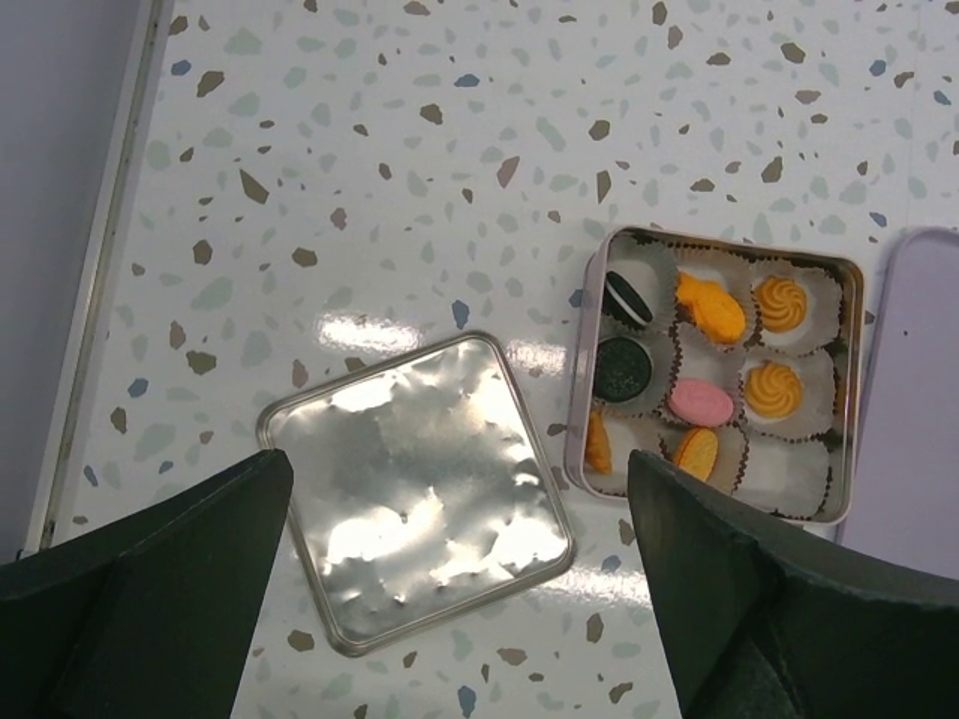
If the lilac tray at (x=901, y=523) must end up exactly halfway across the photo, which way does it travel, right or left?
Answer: left
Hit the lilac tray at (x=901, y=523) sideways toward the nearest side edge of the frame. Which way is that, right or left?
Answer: right
